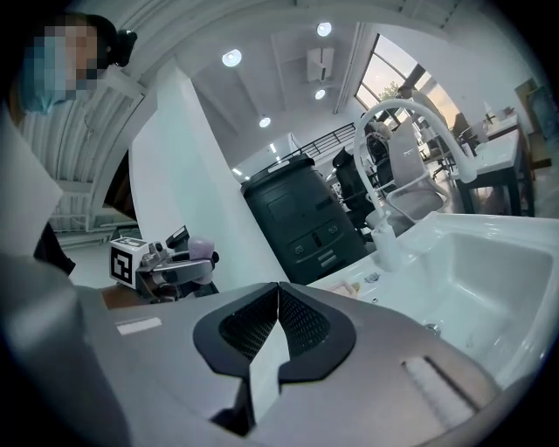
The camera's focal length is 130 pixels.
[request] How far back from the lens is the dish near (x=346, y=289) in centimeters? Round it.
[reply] 30
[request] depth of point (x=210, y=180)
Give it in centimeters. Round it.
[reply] 45
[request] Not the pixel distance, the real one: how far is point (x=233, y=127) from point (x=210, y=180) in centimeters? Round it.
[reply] 590
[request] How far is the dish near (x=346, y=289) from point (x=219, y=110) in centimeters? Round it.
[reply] 598
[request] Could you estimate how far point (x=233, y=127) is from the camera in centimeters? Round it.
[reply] 470
